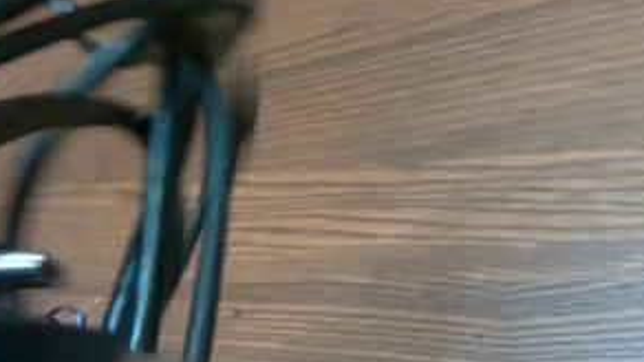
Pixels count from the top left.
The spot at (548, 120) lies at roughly 15.3 inches from the camera.
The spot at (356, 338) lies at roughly 14.6 inches from the camera.
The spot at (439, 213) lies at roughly 15.3 inches from the camera.
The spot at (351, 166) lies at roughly 17.0 inches from the camera.
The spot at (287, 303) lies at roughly 15.8 inches from the camera.
